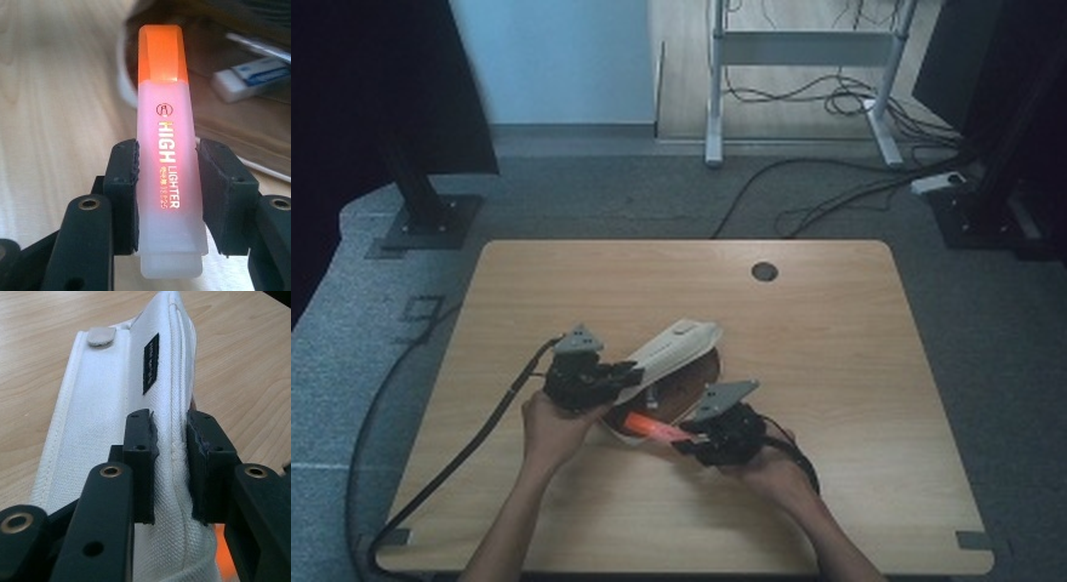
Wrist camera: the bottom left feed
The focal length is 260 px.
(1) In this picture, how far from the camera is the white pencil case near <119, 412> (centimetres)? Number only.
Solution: 19.6
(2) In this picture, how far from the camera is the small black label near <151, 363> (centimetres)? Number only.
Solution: 15.7
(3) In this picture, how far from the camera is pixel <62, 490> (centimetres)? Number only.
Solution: 17.2
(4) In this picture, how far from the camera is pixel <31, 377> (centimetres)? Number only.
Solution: 23.4
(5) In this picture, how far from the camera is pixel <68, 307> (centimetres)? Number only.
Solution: 30.8
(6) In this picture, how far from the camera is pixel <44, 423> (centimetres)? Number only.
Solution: 21.0
